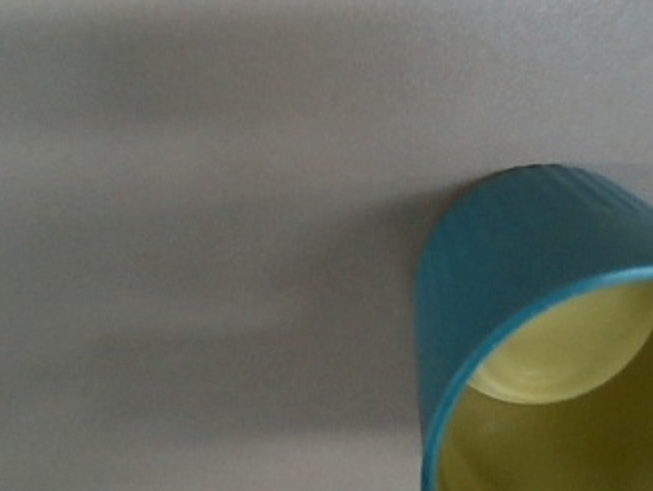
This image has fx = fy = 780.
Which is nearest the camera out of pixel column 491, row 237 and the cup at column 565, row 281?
the cup at column 565, row 281
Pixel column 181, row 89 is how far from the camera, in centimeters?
20.7 centimeters
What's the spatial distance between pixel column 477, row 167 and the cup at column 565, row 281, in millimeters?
82 millimeters
